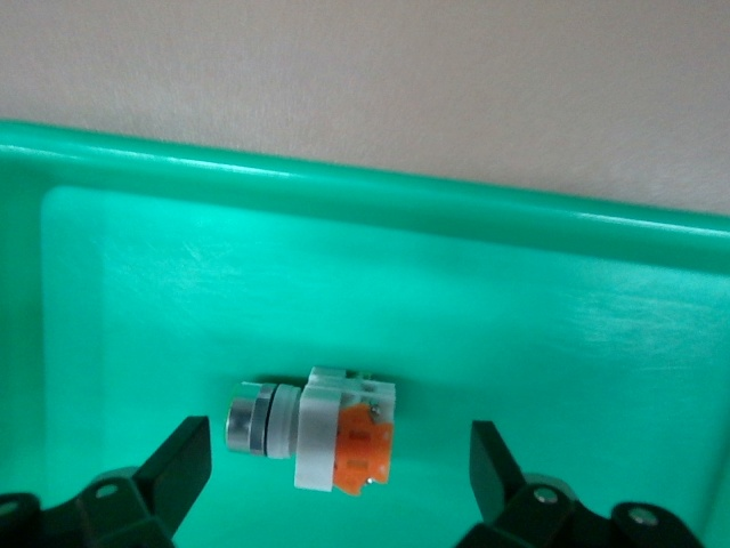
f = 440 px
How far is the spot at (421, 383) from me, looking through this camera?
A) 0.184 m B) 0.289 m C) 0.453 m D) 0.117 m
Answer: A) 0.184 m
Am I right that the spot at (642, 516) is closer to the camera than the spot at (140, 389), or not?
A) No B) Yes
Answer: B) Yes
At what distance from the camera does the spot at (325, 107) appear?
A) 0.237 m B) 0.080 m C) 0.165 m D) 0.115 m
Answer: C) 0.165 m
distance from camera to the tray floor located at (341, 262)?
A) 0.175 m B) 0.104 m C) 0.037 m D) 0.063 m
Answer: A) 0.175 m
